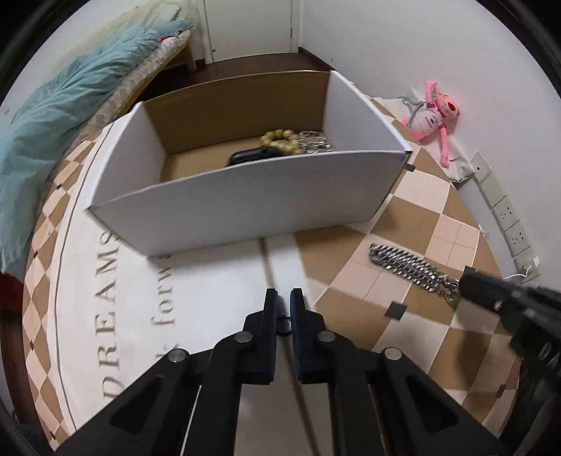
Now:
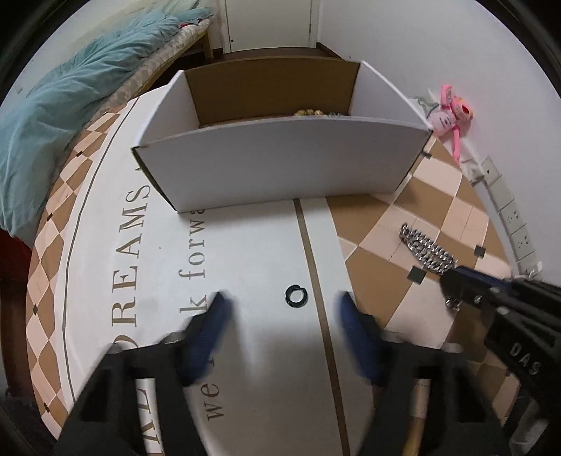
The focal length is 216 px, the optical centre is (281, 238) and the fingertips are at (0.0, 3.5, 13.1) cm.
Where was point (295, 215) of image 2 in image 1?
[260, 257]
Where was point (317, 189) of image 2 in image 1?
[284, 227]
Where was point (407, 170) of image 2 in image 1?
[387, 192]
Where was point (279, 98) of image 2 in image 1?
[249, 120]
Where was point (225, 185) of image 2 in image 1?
[187, 233]
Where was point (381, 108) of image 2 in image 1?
[355, 125]
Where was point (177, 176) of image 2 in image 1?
[137, 229]
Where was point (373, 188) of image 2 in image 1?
[346, 219]
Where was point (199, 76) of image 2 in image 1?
[160, 106]
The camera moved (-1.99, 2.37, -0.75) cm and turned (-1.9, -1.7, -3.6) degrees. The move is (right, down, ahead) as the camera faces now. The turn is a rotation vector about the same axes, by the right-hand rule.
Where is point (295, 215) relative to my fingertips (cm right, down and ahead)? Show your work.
Match in image 1: (260, 257)
Lens distortion: small
Without the rotation = (260, 257) rotated by (1.9, 1.7, 3.6) degrees = (266, 249)
Parallax in y = 249 - 215 = 34 px
Pixels from centre = 249 - 238 = 11 px
Depth = (focal length * move down - pixels from centre * move ahead) / parallax = (216 * 2.37 - 11 * (-0.75)) / 34 = (511.92 - (-8.25)) / 34 = 520.17 / 34 = 15.3 cm
Right of the camera = (x - centre x) * depth / focal length = (295 - 281) * 15.3 / 216 = 1.0 cm
Down from the camera = (y - centre y) * depth / focal length = (215 - 238) * 15.3 / 216 = -1.6 cm
From the fingertips = (right, down, depth) - fingertips = (1.0, -1.6, 15.3) - (0.0, 3.5, 13.1) = (1.0, -5.1, 2.2) cm
Is that point where the fingertips would close? no
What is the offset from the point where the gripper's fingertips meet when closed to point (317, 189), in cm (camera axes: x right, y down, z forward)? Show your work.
Match in image 1: (284, 227)
Lens distortion: small
Without the rotation = (284, 227) rotated by (1.9, 1.7, 3.6) degrees = (291, 220)
Parallax in y = 220 - 189 = 31 px
Pixels from centre = 220 - 238 = -18 px
Depth = (focal length * move down - pixels from centre * move ahead) / parallax = (216 * 2.37 - (-18) * (-0.75)) / 31 = (511.92 - 13.5) / 31 = 498.42 / 31 = 16.1 cm
Right of the camera = (x - centre x) * depth / focal length = (317 - 281) * 16.1 / 216 = 2.7 cm
Down from the camera = (y - centre y) * depth / focal length = (189 - 238) * 16.1 / 216 = -3.7 cm
From the fingertips = (right, down, depth) - fingertips = (2.7, -3.7, 16.1) - (0.0, 3.5, 13.1) = (2.7, -7.2, 3.0) cm
Is that point where the fingertips would close? no
